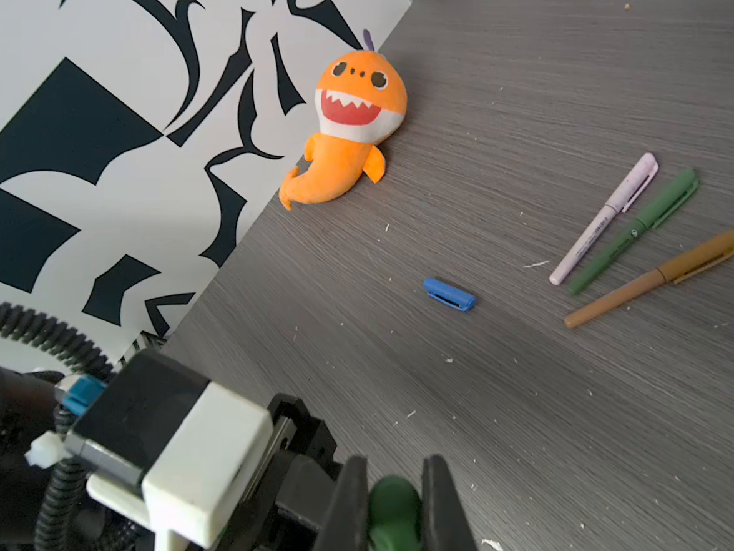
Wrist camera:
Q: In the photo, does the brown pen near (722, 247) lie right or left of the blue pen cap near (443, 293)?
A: right
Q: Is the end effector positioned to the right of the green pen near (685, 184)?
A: no
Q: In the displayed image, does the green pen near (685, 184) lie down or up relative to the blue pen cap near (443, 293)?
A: up
